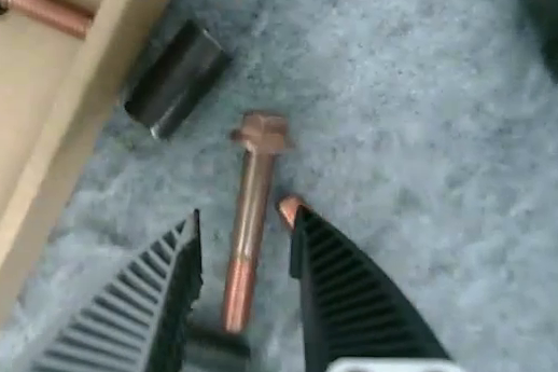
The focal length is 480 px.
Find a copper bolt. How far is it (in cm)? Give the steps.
Pixel: (251, 224)
Opposite edges: (251, 304), (262, 112)
Span in the image = √((262 − 251)² + (304 − 112)²) = 192 px
Real span ≈ 6.7 cm
Distance = focal length × real span / span in the image = 480 × 6.7 / 192 = 16.8 cm
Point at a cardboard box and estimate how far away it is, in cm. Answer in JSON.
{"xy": [70, 145], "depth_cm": 14.1}
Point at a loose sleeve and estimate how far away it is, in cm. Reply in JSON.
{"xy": [177, 80], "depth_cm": 15.1}
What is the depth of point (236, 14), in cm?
16.2
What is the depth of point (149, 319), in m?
0.093
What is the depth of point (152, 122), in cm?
15.4
